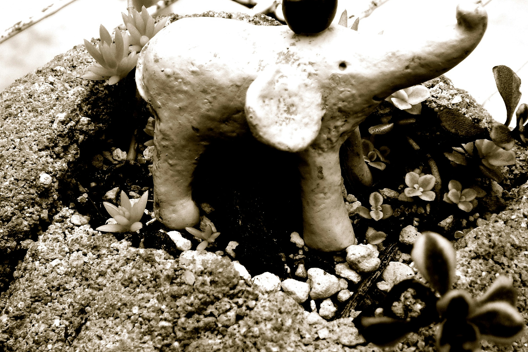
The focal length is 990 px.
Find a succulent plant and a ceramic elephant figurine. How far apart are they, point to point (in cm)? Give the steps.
Succulent plant: pixel (453, 318), depth ≈ 22.1 cm
Ceramic elephant figurine: pixel (279, 101), depth ≈ 23.6 cm
Difference in the image plane ≈ 6.3 cm
Depth difference = 23.6 - 22.1 = 1.5 cm
Straight-line distance = √(difference in the image plane² + depth difference²) = √(6.3² + 1.5²) = 6.5 cm
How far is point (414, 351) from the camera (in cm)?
24.0
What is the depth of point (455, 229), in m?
0.276
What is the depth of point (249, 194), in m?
0.271
